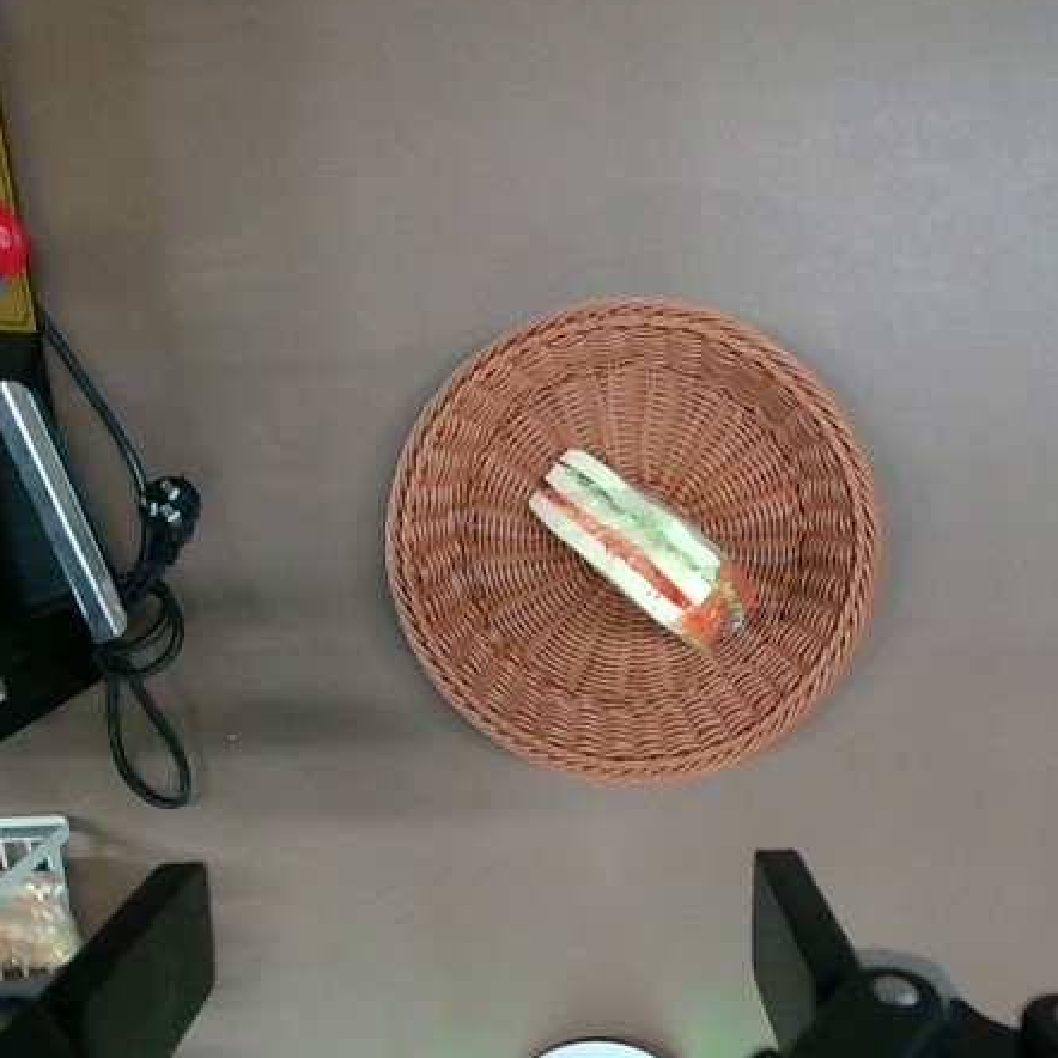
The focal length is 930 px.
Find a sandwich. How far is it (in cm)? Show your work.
Pixel: (640, 544)
Opposite edges: (613, 583), (674, 512)
Span in the image = √((674 - 613)² + (583 - 512)²) = 94 px
Physical span ≈ 5.1 cm
Distance = focal length × physical span / span in the image = 930 × 5.1 / 94 = 50.5 cm
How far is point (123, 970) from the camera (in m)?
0.115
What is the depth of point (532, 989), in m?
0.679
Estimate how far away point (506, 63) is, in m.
0.551
